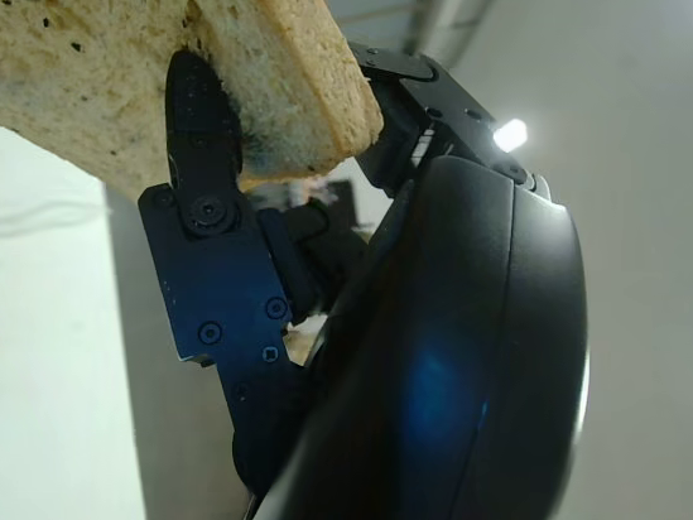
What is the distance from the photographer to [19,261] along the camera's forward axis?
0.407 m

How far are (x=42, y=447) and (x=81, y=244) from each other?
0.256 metres

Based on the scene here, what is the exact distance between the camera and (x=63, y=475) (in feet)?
1.389

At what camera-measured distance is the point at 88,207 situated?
53.2 cm

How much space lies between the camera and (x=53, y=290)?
0.449 metres

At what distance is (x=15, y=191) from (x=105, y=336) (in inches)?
8.93

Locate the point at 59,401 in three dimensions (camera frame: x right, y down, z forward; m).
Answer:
(-0.342, 0.170, 0.433)

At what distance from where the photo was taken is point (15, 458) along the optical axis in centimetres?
36.6

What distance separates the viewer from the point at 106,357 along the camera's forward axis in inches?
20.60

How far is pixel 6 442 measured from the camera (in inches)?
14.12

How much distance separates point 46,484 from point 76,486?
0.164 feet

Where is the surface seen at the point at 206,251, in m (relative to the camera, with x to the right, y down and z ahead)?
(-0.028, -0.002, 0.074)

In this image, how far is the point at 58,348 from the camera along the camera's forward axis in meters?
0.442

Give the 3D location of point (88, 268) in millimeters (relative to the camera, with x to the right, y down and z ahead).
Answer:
(-365, 12, 514)

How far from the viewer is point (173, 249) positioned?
0.073 metres
